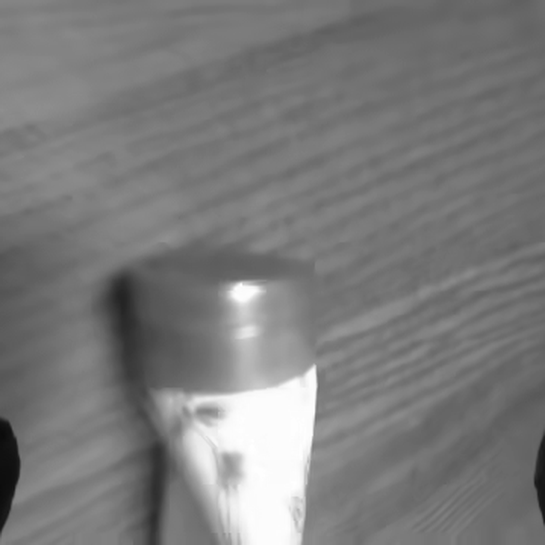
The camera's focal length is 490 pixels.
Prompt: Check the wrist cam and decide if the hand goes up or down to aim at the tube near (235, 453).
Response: down

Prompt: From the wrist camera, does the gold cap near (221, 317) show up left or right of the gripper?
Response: left

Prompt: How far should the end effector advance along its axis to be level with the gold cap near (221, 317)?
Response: 3.3 centimeters

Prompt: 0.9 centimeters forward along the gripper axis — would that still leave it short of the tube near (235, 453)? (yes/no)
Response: yes

